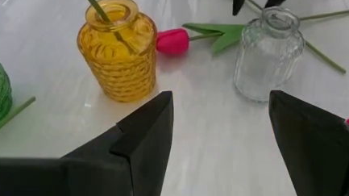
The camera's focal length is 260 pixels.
Please estimate the fingertips' distance from the amber vase at <120, 47>. Measure in cm. A rough figure will do.

approx 14 cm

